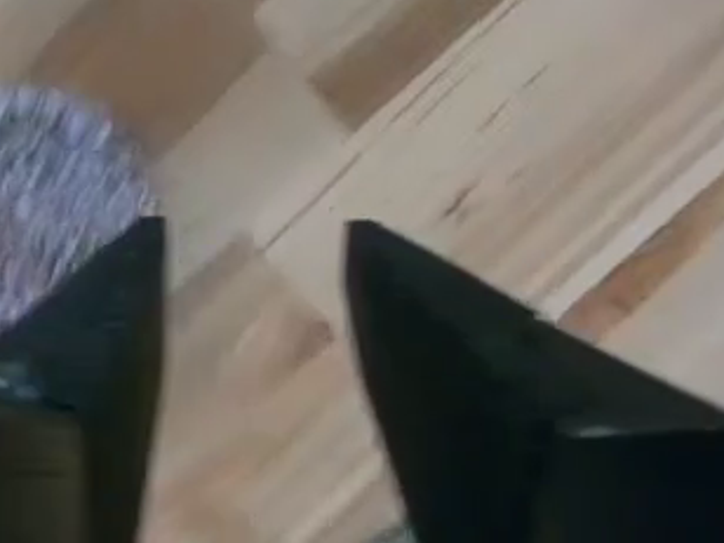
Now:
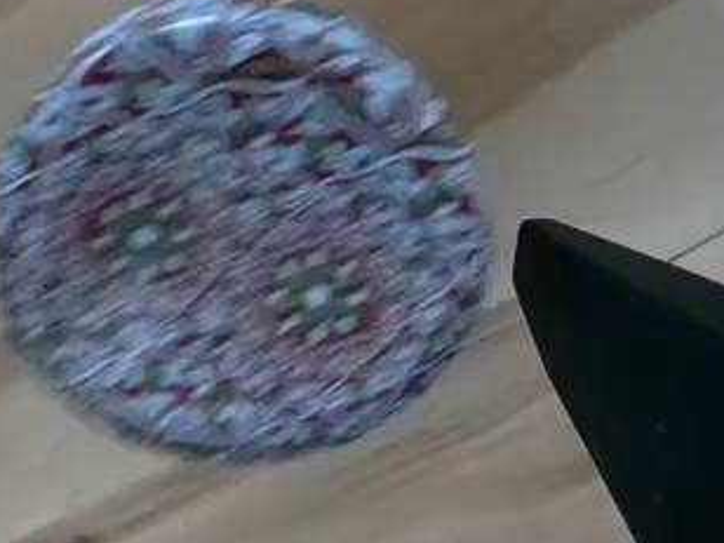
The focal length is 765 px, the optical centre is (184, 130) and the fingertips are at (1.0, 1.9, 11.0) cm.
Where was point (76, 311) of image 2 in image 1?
out of view
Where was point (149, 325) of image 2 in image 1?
out of view
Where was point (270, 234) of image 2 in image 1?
[30, 212]
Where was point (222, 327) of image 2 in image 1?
[15, 271]
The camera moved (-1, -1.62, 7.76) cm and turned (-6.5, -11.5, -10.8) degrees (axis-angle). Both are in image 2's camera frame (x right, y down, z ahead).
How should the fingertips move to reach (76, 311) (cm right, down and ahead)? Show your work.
Match in image 1: out of view, so can't triangulate
Estimated depth ≈ 9.1 cm
Right of the camera = (x - centre x) * depth / focal length = (76 - 184) * 9.1 / 765 = -1.3 cm
Down from the camera = (y - centre y) * depth / focal length = (311 - 130) * 9.1 / 765 = 2.2 cm
From the fingertips = (right, down, depth) - fingertips = (-1.3, 2.2, 9.1) - (1.0, 1.9, 11.0) = (-2.3, 0.3, -1.9) cm
Between the fingers? maybe
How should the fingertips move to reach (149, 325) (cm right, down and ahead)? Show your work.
Match in image 1: out of view, so can't triangulate
Estimated depth ≈ 9.2 cm
Right of the camera = (x - centre x) * depth / focal length = (149 - 184) * 9.2 / 765 = -0.4 cm
Down from the camera = (y - centre y) * depth / focal length = (325 - 130) * 9.2 / 765 = 2.3 cm
From the fingertips = (right, down, depth) - fingertips = (-0.4, 2.3, 9.2) - (1.0, 1.9, 11.0) = (-1.4, 0.4, -1.8) cm
Between the fingers? yes
